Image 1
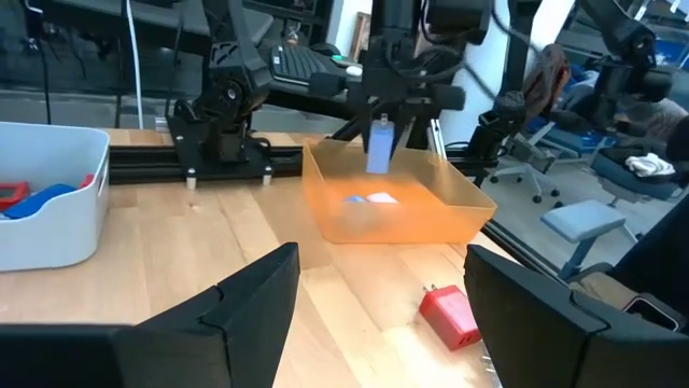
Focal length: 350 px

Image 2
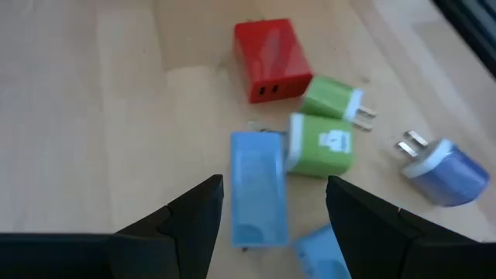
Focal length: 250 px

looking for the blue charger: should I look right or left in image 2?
right
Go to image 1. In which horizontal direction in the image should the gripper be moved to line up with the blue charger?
left
